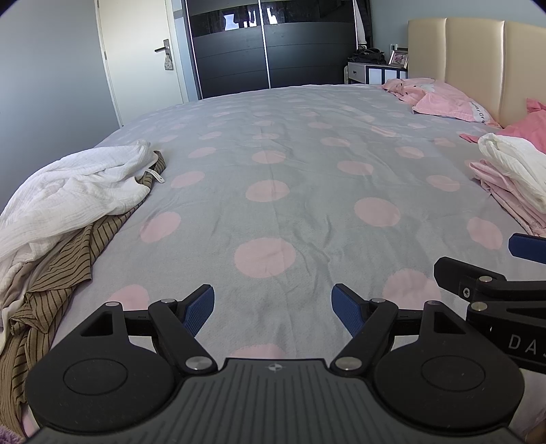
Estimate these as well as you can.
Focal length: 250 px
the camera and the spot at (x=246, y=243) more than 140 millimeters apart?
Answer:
yep
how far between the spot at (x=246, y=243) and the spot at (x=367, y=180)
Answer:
It comes to 24.9 centimeters.
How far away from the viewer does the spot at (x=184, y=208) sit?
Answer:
About 40.4 centimeters.
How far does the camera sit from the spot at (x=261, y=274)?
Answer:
Looks like 27.3 centimeters.
